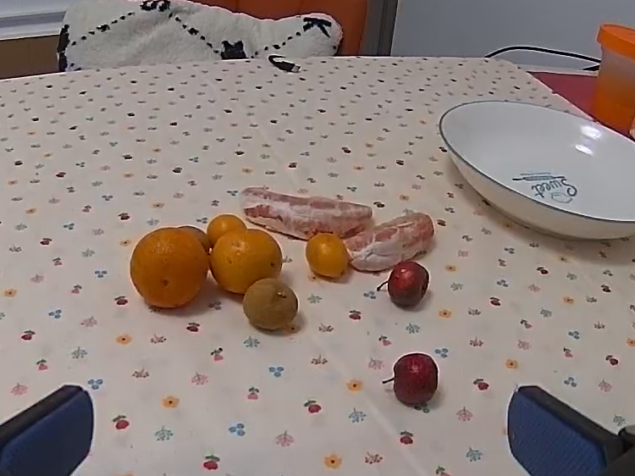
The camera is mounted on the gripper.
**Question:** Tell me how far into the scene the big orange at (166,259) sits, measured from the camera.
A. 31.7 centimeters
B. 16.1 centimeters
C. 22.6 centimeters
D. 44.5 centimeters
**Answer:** A. 31.7 centimeters

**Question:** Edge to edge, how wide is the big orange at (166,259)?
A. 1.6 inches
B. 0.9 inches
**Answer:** A. 1.6 inches

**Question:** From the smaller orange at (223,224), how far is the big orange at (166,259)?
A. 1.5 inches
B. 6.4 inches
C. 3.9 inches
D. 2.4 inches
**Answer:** D. 2.4 inches

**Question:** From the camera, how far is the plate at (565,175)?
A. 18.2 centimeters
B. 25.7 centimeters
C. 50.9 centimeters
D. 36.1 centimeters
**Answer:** C. 50.9 centimeters

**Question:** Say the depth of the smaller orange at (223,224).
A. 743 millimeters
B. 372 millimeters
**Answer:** B. 372 millimeters

